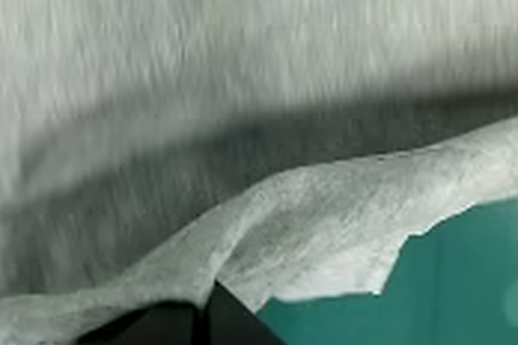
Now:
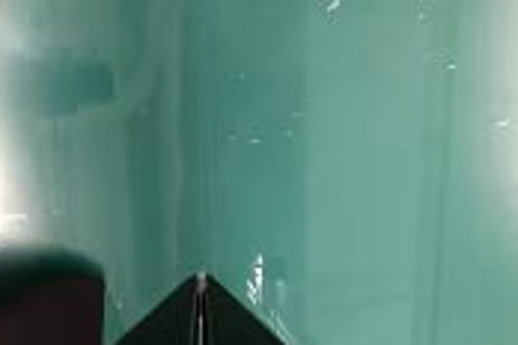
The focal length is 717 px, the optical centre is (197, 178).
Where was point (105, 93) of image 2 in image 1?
out of view
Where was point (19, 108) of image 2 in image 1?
out of view
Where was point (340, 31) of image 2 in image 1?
out of view
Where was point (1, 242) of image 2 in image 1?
out of view
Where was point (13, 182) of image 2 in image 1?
out of view
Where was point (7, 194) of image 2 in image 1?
out of view
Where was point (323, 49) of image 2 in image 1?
out of view
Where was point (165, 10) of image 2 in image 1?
out of view
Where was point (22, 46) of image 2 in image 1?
out of view
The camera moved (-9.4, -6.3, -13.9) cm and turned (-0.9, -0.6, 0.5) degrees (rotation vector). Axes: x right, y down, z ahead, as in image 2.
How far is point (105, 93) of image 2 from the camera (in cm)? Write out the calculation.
In image 1: out of view, so can't triangulate
Depth ≈ 35.9 cm
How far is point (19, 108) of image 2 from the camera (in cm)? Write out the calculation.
In image 1: out of view, so can't triangulate
Depth ≈ 35.2 cm
